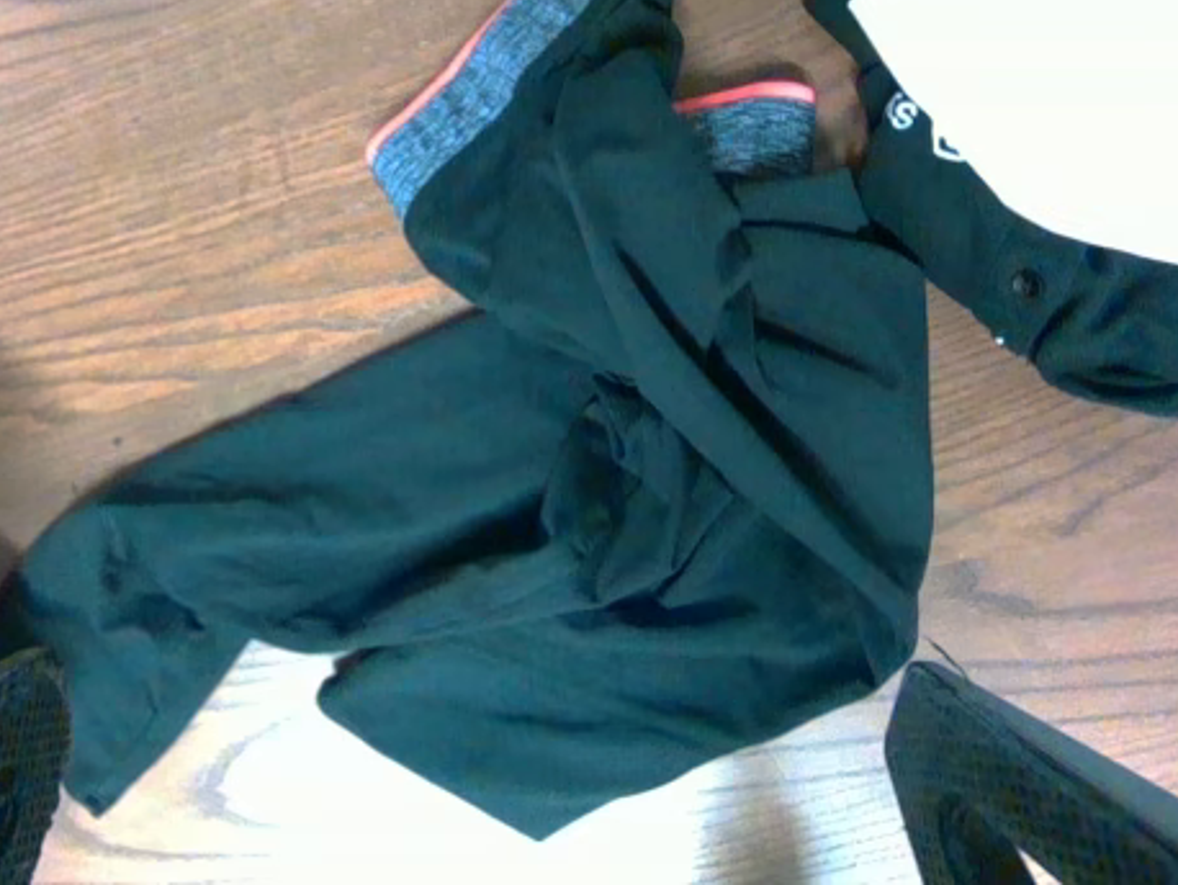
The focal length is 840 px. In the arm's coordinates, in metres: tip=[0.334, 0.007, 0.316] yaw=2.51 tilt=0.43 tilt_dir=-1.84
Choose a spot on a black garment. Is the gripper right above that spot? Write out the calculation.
Black garment: pixel (1163, 340)
Going straight down, the gripper lands at: (585, 475)
Offset right in the picture ~ 0.227 m
Offset up in the picture ~ 0.062 m
Picture right, in the arm's axes = (cos(yaw), sin(yaw)) = (cos(2.51), sin(2.51)) = (-0.807, 0.590)
Picture up, in the arm's axes = (-sin(yaw), cos(yaw)) = (-0.590, -0.807)
Move = offset right * picture right + offset up * picture up = 0.227 * (-0.807, 0.590) + 0.062 * (-0.590, -0.807) = (-0.220, 0.084) m
Target = tip + move = (0.334, 0.007) + (-0.220, 0.084) = (0.114, 0.091) m
Distance to move = sqrt((-0.220)**2 + 0.084**2) = 0.235 m
Lined up (within 0.02 m)? 0.235 >= 0.02, so no
